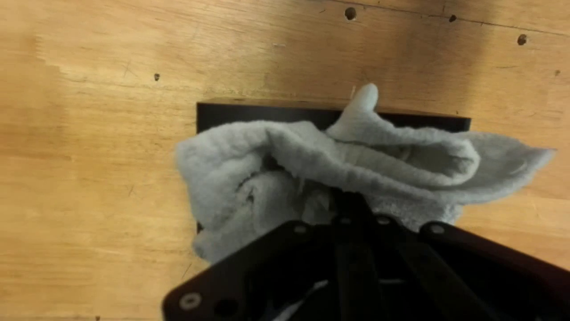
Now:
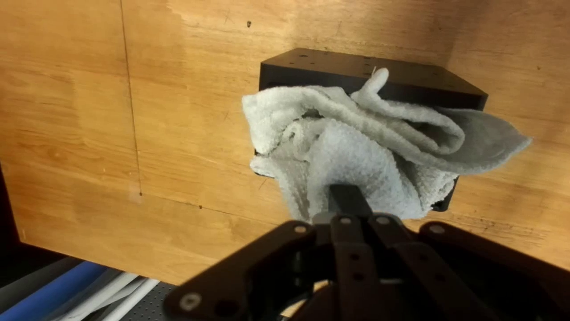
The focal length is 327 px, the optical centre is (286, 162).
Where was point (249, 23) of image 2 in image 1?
[157, 76]
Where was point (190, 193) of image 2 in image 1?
[80, 302]
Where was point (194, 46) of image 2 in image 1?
[81, 105]
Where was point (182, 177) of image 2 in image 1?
[67, 281]
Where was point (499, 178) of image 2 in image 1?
hidden
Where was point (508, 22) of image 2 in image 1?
[427, 71]
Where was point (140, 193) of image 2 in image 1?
out of view
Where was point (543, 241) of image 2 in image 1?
hidden
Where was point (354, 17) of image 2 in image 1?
[282, 68]
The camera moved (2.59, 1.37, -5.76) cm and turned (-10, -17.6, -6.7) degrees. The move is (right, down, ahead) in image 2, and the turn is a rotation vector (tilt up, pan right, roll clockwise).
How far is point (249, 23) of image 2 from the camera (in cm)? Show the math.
Match in image 1: (157, 76)
Lens distortion: small
Corrected for the turn = (157, 76) rotated by (10, 17.6, 6.7) degrees = (273, 10)
Shift in x = 273 - 249 = 24 px
Pixels from centre = 273 - 286 = -13 px
Depth = (focal length · move right - pixels from centre · move ahead) / shift = (327 · 2.59 - (-13) · (-5.76)) / 24 = (846.93 - 74.88) / 24 = 772.05 / 24 = 32.2 cm
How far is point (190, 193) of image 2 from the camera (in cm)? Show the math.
Match in image 1: (80, 302)
Lens distortion: small
Corrected for the turn = (80, 302) rotated by (10, 17.6, 6.7) degrees = (198, 210)
Shift in y = 210 - 193 = 17 px
Pixels from centre = 210 - 162 = 48 px
Depth = (focal length · move down - pixels from centre · move ahead) / shift = (327 · 1.37 - 48 · (-5.76)) / 17 = (447.99 - (-276.48)) / 17 = 724.47 / 17 = 42.6 cm
